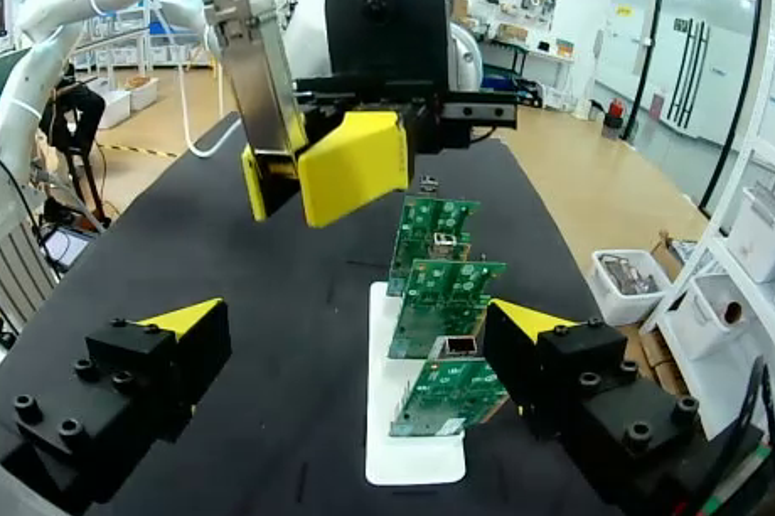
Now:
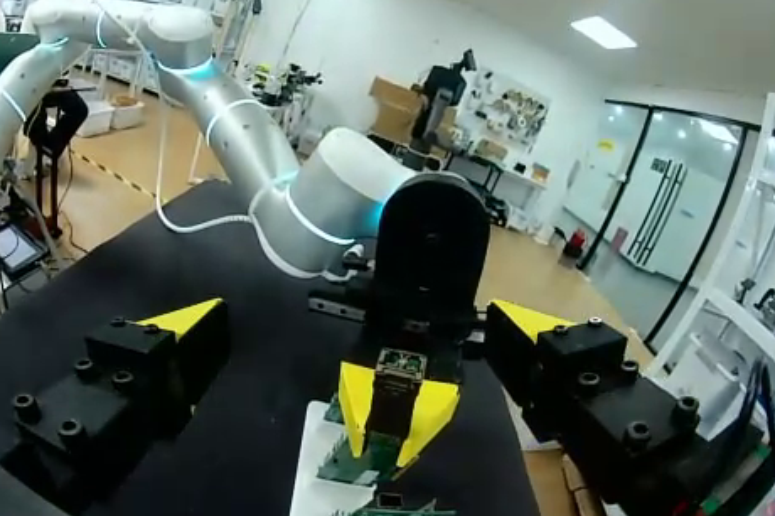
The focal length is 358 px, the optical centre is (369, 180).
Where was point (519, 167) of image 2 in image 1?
[543, 46]
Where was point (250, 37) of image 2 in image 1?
out of view
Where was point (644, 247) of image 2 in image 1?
[682, 109]
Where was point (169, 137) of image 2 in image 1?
[190, 99]
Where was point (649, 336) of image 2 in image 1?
[702, 201]
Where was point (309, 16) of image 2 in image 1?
out of view
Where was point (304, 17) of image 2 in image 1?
out of view
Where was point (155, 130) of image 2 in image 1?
[175, 99]
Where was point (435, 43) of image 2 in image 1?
out of view
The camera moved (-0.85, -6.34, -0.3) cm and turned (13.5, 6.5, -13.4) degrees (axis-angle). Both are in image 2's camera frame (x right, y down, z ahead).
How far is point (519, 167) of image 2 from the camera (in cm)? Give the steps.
In image 1: (543, 46)
Lens distortion: too large to triangulate
Estimated depth ~ 437.6 cm
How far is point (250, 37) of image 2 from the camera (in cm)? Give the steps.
In image 1: out of view, so can't triangulate
Estimated depth ~ 411.3 cm
